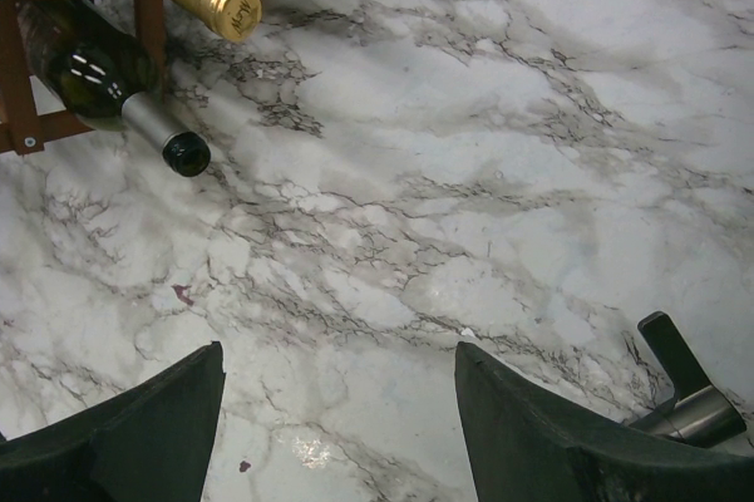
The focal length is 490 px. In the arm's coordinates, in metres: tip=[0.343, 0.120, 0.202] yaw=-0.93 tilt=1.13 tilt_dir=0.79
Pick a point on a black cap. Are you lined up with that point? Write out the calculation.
Black cap: at (186, 152)
Where the gripper would land if lowered straight down: (441, 384)
Offset right in the picture: about -0.142 m
Offset up in the picture: about 0.148 m
Picture right, in the arm's axes = (cos(yaw), sin(yaw)) = (cos(-0.93), sin(-0.93)) = (0.598, -0.802)
Picture up, in the arm's axes = (-sin(yaw), cos(yaw)) = (0.802, 0.598)
Move = offset right * picture right + offset up * picture up = -0.142 * (0.598, -0.802) + 0.148 * (0.802, 0.598) = (0.034, 0.202) m
Goal = tip + move = (0.343, 0.120) + (0.034, 0.202) = (0.377, 0.322) m
Length of the move = sqrt(0.034^2 + 0.202^2) = 0.205 m
Lined up (within 0.02 m)? 0.205 >= 0.02, so no
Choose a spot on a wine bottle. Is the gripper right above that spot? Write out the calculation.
Wine bottle: at (103, 74)
Where the gripper would land if lowered straight down: (441, 384)
Offset right in the picture: about -0.207 m
Offset up in the picture: about 0.216 m
Picture right, in the arm's axes = (cos(yaw), sin(yaw)) = (cos(-0.93), sin(-0.93)) = (0.598, -0.802)
Picture up, in the arm's axes = (-sin(yaw), cos(yaw)) = (0.802, 0.598)
Move = offset right * picture right + offset up * picture up = -0.207 * (0.598, -0.802) + 0.216 * (0.802, 0.598) = (0.049, 0.295) m
Goal = tip + move = (0.343, 0.120) + (0.049, 0.295) = (0.392, 0.415) m
Length of the move = sqrt(0.049^2 + 0.295^2) = 0.299 m
Lined up (within 0.02 m)? 0.299 >= 0.02, so no
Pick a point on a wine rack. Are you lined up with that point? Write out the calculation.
Wine rack: at (21, 131)
Where the gripper would land if lowered straight down: (441, 384)
Offset right in the picture: about -0.288 m
Offset up in the picture: about 0.192 m
Picture right, in the arm's axes = (cos(yaw), sin(yaw)) = (cos(-0.93), sin(-0.93)) = (0.598, -0.802)
Picture up, in the arm's axes = (-sin(yaw), cos(yaw)) = (0.802, 0.598)
Move = offset right * picture right + offset up * picture up = -0.288 * (0.598, -0.802) + 0.192 * (0.802, 0.598) = (-0.018, 0.346) m
Goal = tip + move = (0.343, 0.120) + (-0.018, 0.346) = (0.325, 0.466) m
Length of the move = sqrt((-0.018)^2 + 0.346^2) = 0.346 m
Lined up (within 0.02 m)? 0.346 >= 0.02, so no
